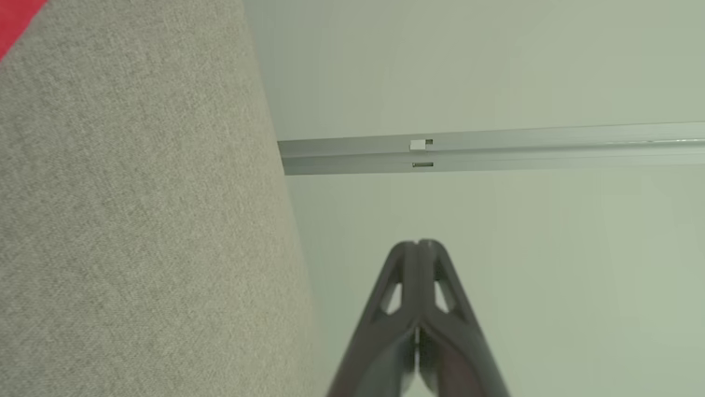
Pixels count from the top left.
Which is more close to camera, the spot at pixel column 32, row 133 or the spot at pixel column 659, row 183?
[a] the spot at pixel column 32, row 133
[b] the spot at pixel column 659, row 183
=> a
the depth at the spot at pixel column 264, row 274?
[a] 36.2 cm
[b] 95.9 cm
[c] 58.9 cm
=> a
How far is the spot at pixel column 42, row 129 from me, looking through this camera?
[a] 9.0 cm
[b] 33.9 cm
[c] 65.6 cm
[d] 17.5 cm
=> d
